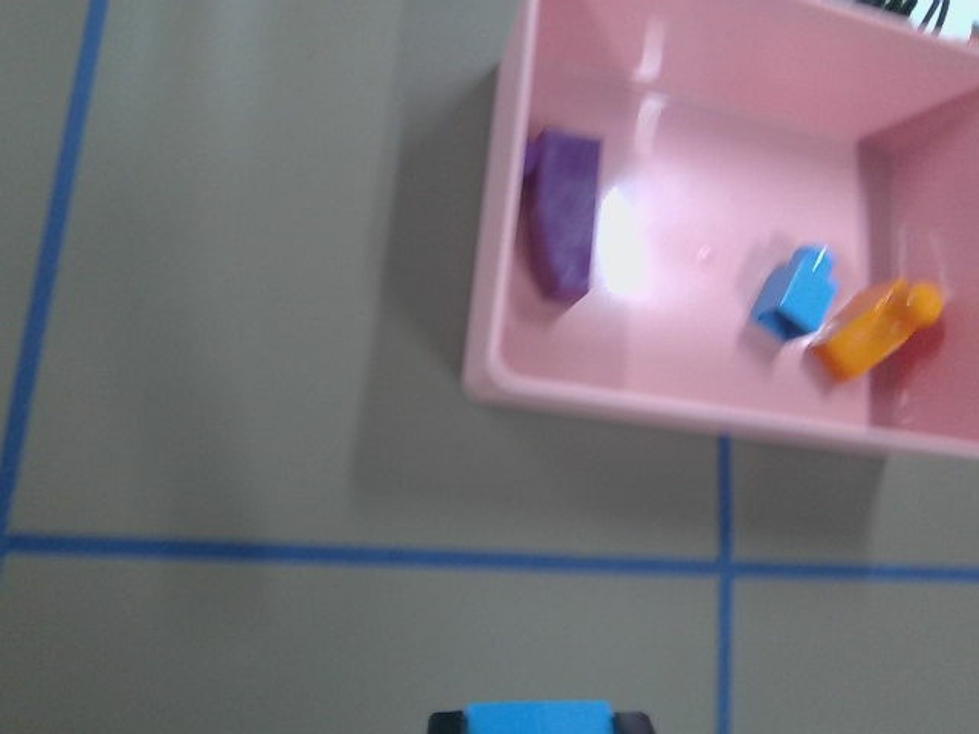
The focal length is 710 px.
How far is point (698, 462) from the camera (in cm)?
45.0
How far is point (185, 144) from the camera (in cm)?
40.6
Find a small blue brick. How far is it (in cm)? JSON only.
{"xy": [793, 302], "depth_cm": 44.8}
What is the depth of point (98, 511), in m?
0.36
